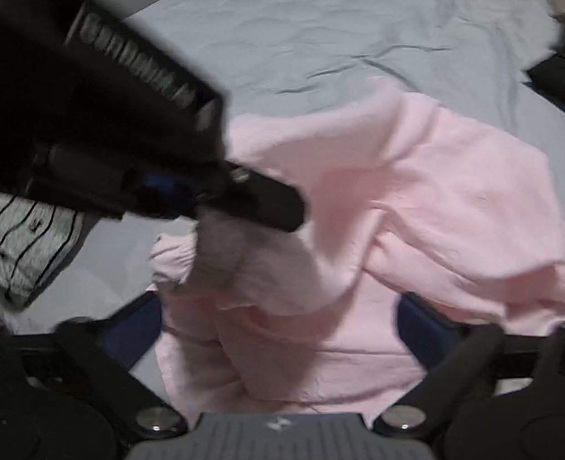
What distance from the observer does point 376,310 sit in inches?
11.31

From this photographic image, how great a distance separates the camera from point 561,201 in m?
0.384

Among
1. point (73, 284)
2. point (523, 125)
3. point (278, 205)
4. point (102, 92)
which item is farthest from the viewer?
point (523, 125)

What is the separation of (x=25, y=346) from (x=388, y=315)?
247 mm

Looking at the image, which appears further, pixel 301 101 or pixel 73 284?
pixel 301 101

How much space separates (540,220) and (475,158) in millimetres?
88

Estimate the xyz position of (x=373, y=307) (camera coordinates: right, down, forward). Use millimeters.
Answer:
(64, 55, 288)

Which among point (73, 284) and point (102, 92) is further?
point (73, 284)

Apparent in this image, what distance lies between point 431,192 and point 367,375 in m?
0.147

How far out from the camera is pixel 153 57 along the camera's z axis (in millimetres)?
85

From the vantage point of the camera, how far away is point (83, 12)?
0.068 metres

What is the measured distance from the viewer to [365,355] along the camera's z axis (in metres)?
0.270

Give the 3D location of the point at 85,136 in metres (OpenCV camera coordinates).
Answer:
(-0.049, -0.022, 0.093)

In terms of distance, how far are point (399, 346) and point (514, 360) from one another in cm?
19.8

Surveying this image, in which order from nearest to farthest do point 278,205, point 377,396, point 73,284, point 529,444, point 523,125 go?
point 529,444
point 278,205
point 377,396
point 73,284
point 523,125

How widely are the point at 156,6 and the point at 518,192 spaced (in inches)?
34.88

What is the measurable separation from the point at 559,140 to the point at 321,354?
422 mm

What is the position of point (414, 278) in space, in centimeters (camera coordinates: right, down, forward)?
(9.2, 3.5, 28.1)

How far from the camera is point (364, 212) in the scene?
0.969 ft

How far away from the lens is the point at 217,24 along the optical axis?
723 mm

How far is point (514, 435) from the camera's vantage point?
5.1 cm

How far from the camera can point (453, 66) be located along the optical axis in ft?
1.853

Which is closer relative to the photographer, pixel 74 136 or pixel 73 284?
pixel 74 136
